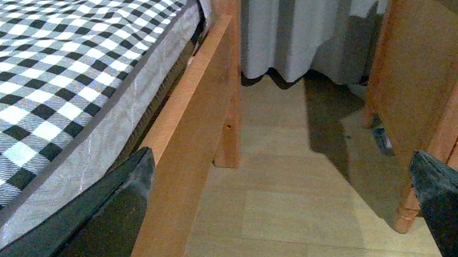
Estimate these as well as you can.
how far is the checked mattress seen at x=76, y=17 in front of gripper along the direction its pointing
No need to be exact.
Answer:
0.22 meters
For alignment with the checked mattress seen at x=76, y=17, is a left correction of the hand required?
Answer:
yes
